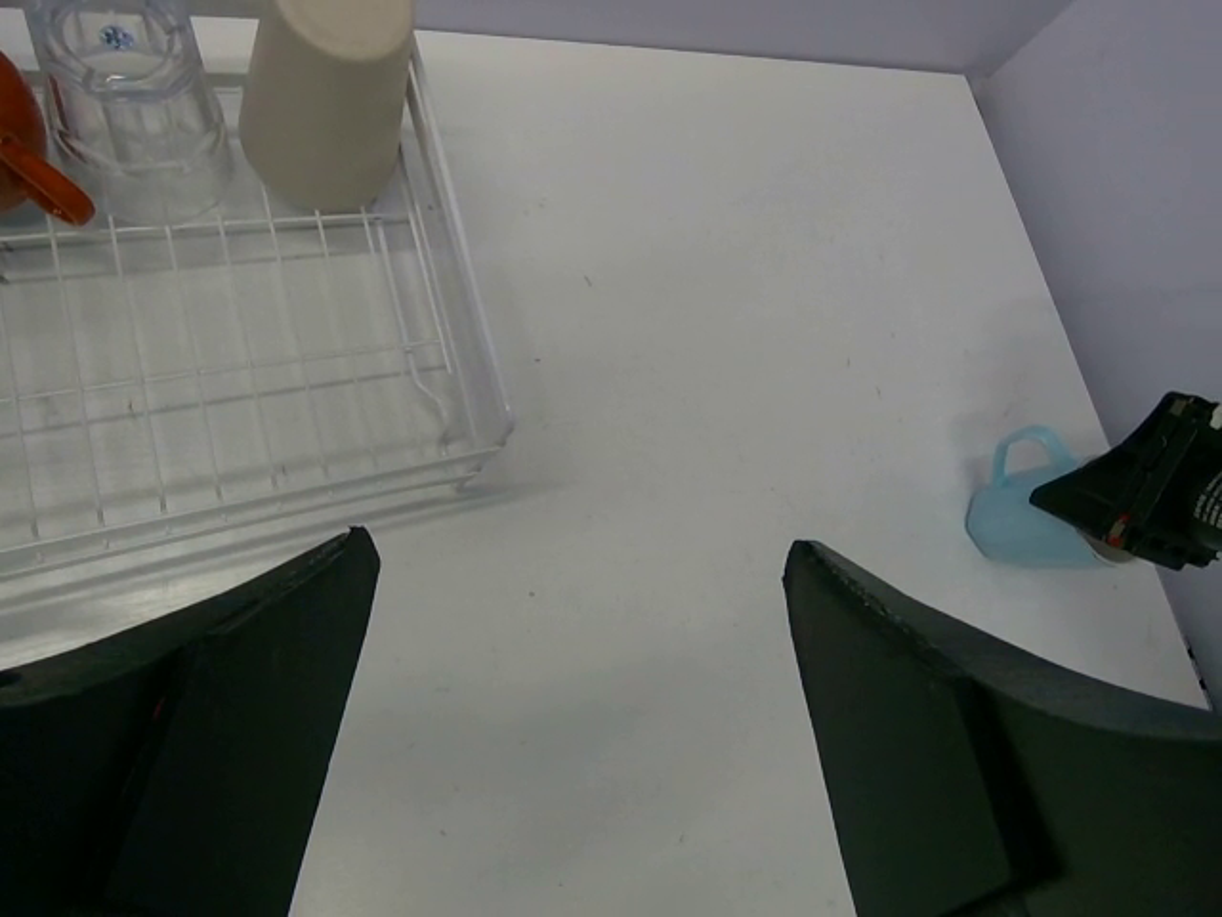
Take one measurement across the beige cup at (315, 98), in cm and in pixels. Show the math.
Real size: about 7.5 cm
Endpoints: (247, 89), (402, 110)
Size in pixels = sqrt((402 - 247)^2 + (110 - 89)^2) = 156 px
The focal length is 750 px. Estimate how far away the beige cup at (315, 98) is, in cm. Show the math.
Depth = focal length * real size / size in pixels = 750 * 7.5 / 156 = 36.1 cm
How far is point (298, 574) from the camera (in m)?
0.12
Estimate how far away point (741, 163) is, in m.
0.63
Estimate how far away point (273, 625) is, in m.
0.11
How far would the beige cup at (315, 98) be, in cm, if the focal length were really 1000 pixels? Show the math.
Depth = focal length * real size / size in pixels = 1000 * 7.5 / 156 = 48.1 cm
